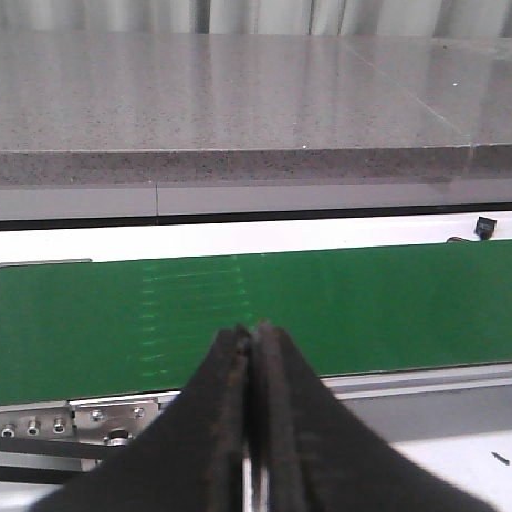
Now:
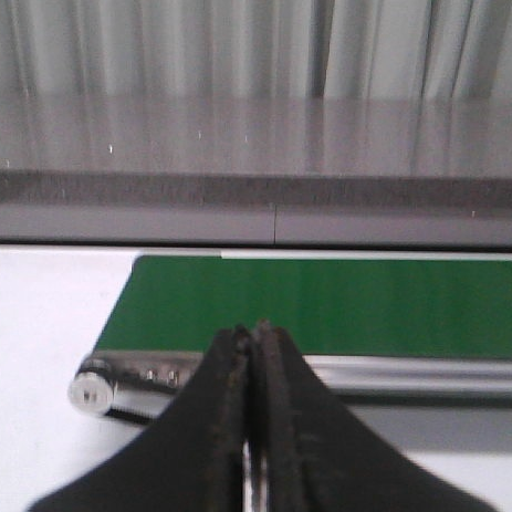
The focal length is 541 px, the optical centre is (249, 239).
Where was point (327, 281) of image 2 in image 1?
[206, 285]
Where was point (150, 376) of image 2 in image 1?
[9, 429]
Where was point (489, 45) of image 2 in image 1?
out of view
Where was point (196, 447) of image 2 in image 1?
on the gripper
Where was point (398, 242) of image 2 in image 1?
[284, 211]
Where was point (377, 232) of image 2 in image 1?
[263, 202]
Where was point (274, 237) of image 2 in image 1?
[157, 213]
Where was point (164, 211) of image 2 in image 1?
[31, 191]
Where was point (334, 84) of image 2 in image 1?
[220, 19]
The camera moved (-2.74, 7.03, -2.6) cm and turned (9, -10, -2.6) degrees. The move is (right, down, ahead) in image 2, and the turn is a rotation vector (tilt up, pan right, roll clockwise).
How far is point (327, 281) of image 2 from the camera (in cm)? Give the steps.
In image 1: (206, 285)
Lens distortion: small
Corrected for the turn = (206, 285) rotated by (-9, 10, 2.6) degrees = (297, 373)
Parallax in y = 373 - 281 = 92 px
Pixels from centre = 373 - 239 = 134 px
Depth = (focal length * move down - pixels from centre * move ahead) / parallax = (541 * 7.03 - 134 * (-2.6)) / 92 = (3803.23 - (-348.4)) / 92 = 4151.63 / 92 = 45.1 cm
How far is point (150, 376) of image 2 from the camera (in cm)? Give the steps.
In image 1: (9, 429)
Lens distortion: small
Corrected for the turn = (9, 429) rotated by (-9, 10, 2.6) degrees = (93, 506)
Parallax in y = 506 - 376 = 130 px
Pixels from centre = 506 - 239 = 267 px
Depth = (focal length * move down - pixels from centre * move ahead) / parallax = (541 * 7.03 - 267 * (-2.6)) / 130 = (3803.23 - (-694.2)) / 130 = 4497.43 / 130 = 34.6 cm
